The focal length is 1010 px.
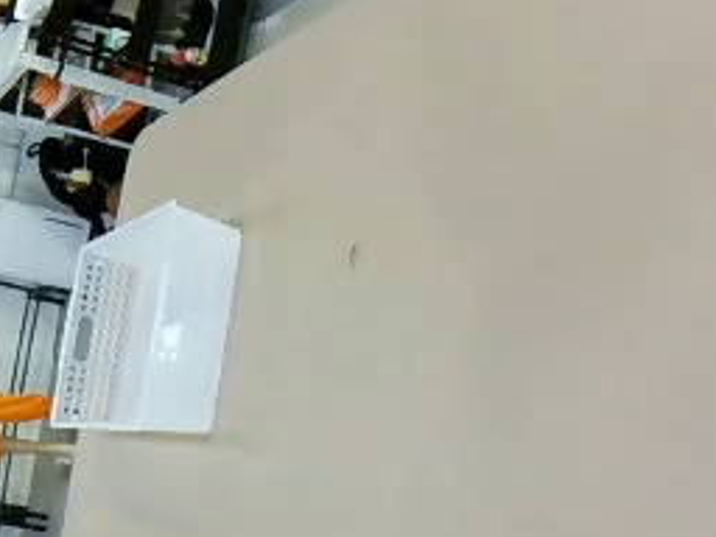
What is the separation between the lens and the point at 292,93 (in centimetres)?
91.5

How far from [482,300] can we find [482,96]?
14.2 centimetres

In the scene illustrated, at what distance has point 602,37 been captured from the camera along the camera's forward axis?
58.5cm

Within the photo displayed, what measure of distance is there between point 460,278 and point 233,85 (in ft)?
1.59

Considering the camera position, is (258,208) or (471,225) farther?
(258,208)

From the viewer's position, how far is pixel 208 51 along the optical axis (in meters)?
3.27

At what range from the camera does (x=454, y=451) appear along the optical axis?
0.61 metres

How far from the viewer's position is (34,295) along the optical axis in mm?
4353

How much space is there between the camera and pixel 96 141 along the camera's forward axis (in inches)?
152.17

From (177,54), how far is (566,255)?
2874 mm

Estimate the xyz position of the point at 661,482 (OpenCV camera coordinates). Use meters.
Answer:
(0.149, 0.099, 0.471)

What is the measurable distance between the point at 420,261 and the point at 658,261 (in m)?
0.21

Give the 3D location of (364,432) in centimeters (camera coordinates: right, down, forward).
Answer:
(0.6, 11.2, 69.5)

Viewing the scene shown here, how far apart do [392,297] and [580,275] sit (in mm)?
180

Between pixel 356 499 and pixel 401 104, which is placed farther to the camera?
pixel 401 104

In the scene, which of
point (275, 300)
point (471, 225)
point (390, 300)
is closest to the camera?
point (471, 225)

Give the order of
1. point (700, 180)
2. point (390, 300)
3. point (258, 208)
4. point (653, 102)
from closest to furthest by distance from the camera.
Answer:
point (700, 180) < point (653, 102) < point (390, 300) < point (258, 208)

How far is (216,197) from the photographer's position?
1.02 m

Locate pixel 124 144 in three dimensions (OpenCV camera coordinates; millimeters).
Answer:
(-876, -486, 3795)

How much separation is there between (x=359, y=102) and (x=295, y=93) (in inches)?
4.91

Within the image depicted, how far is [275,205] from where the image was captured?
35.29 inches

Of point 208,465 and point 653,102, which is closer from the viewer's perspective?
point 653,102

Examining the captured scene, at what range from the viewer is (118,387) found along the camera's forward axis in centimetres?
107.6
